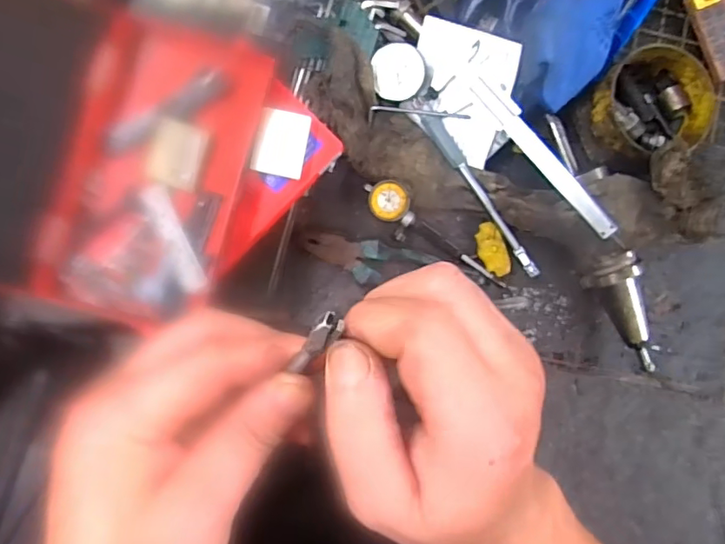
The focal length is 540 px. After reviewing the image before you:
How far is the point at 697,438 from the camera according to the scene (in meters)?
1.32

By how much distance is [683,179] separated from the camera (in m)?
0.51

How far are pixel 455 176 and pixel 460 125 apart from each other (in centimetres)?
5.1

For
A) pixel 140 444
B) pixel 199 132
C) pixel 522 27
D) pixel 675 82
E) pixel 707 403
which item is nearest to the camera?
pixel 140 444

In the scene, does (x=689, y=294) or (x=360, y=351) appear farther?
(x=689, y=294)

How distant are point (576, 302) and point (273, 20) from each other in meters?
0.42

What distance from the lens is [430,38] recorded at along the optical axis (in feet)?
1.75

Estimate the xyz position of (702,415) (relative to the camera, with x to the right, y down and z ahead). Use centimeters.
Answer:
(84.1, 35.5, 132.7)

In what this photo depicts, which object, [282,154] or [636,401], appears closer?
[282,154]

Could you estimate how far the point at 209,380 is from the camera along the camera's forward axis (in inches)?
7.59

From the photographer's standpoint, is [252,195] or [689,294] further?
[689,294]

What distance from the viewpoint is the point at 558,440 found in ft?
5.33

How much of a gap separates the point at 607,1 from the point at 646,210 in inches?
7.75

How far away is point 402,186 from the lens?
546mm

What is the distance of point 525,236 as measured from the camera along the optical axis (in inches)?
21.97

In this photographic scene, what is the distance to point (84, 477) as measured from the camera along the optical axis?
0.591 ft

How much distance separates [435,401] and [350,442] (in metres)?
0.03

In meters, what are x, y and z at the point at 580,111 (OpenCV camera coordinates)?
(0.225, -0.166, 0.558)

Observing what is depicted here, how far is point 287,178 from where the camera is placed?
463 millimetres

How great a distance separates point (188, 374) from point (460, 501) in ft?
0.34

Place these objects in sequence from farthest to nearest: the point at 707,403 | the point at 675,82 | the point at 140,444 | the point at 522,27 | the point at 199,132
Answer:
the point at 707,403 → the point at 675,82 → the point at 522,27 → the point at 199,132 → the point at 140,444

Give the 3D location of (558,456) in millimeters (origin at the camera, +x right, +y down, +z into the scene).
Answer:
(592, 558, 1626)

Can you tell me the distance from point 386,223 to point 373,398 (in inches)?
14.96
